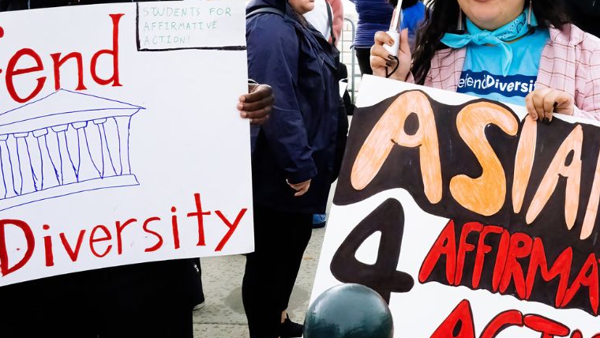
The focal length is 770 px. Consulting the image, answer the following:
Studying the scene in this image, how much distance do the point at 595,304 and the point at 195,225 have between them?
1056 mm

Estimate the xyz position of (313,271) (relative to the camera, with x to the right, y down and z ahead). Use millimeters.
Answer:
(95, 706, 5344)

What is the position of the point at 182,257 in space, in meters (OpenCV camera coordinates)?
(-0.32, 0.24, 2.12)

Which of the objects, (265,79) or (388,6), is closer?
(265,79)

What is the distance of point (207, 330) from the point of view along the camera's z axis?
429cm

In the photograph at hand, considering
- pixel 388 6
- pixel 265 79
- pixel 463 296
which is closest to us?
pixel 463 296

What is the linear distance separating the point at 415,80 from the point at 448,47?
0.14 m

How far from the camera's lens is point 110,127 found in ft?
6.90

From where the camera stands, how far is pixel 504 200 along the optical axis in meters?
1.95

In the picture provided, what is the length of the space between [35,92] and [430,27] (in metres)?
1.17

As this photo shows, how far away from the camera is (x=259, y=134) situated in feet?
11.8

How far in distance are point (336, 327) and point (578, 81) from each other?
1.44 meters

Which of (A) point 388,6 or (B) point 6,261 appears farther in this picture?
(A) point 388,6

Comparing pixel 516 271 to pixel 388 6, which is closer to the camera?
pixel 516 271

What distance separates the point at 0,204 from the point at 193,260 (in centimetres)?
60

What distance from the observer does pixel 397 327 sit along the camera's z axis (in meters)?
1.88

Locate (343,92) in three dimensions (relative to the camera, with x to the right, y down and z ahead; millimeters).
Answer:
(330, -580, 5817)

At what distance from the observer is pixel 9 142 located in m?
2.07

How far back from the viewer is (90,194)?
2.09 metres

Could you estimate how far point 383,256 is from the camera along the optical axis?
191 centimetres

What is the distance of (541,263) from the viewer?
1.92m

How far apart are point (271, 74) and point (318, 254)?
2.41m

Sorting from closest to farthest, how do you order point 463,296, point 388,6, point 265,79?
point 463,296 → point 265,79 → point 388,6
